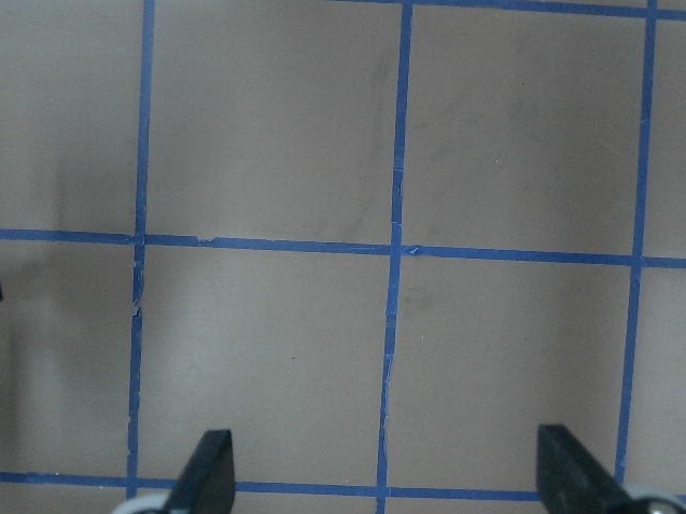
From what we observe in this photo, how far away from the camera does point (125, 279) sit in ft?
1.570

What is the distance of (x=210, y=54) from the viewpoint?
0.472 m

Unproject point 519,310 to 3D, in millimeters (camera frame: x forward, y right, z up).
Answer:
(487, 172, -53)

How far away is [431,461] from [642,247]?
295 millimetres

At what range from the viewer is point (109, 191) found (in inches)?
18.70

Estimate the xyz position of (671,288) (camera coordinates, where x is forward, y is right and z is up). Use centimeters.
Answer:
(49.0, 32.4, -3.1)

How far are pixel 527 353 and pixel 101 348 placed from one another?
0.413 m

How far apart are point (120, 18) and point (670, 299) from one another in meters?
0.595

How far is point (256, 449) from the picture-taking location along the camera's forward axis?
19.20 inches

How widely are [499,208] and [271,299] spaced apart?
236 millimetres

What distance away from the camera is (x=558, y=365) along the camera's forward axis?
1.609 feet

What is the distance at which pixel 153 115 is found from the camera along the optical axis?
1.552ft

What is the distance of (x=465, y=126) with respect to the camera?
0.479 metres

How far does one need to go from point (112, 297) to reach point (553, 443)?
0.443m

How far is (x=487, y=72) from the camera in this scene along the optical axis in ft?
1.567

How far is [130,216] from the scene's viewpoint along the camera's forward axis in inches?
18.76

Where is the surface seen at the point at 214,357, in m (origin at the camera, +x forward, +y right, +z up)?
(0.484, -0.124, -0.097)

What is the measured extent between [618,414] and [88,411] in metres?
0.520
